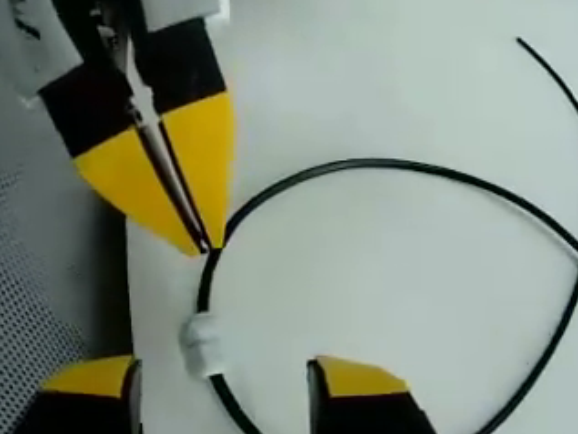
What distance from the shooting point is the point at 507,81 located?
0.339 meters

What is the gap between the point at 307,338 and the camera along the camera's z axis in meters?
0.199

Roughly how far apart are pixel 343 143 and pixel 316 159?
0.027 m

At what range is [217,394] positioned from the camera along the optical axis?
0.178 m

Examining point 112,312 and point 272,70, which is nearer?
point 112,312

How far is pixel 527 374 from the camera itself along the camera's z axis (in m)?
0.185

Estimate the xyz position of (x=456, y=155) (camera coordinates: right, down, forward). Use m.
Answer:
(0.131, -0.045, 0.275)

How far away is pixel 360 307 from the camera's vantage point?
0.686ft

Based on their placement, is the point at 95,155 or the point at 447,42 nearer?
the point at 95,155

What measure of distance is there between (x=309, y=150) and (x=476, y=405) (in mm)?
202

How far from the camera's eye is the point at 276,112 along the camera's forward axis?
294mm

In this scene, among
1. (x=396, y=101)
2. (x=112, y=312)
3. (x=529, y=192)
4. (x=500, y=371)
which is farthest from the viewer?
(x=396, y=101)

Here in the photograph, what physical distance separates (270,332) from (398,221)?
0.352ft

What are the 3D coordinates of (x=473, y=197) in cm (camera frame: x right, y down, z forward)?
(13.3, -1.2, 25.4)

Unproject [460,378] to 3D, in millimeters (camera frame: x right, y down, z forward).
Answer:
(98, 89, 186)

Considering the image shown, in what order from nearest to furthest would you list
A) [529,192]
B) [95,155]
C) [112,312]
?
[95,155] → [112,312] → [529,192]

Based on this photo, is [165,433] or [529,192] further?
[529,192]

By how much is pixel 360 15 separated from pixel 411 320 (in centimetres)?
34.2

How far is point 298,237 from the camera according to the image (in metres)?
0.233

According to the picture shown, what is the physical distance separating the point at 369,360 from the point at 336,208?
0.097 meters

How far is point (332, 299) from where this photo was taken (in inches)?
8.33

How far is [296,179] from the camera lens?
0.829ft

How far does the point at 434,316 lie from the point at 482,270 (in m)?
0.048
